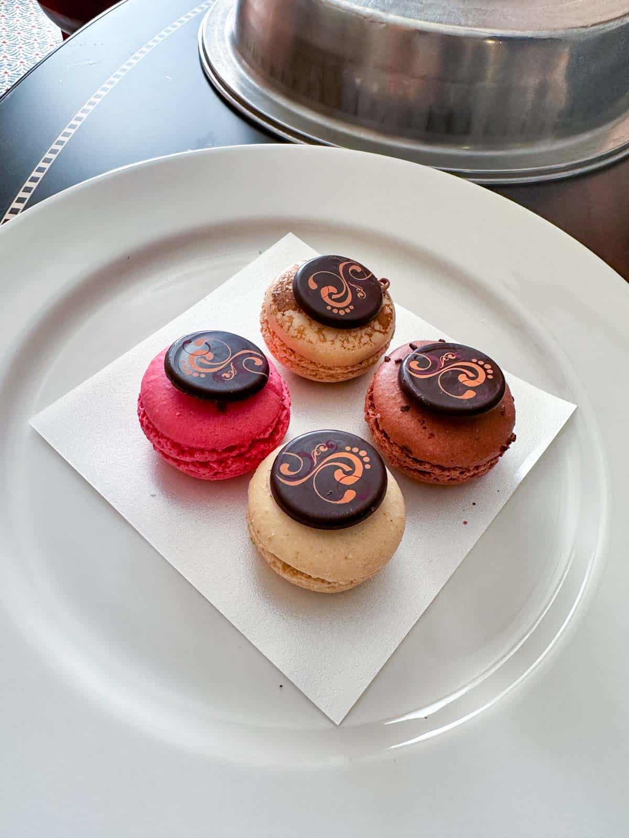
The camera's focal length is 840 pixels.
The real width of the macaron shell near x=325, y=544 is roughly 42 mm.
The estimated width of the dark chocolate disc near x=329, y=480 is 32 mm.
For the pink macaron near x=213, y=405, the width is 45 mm.
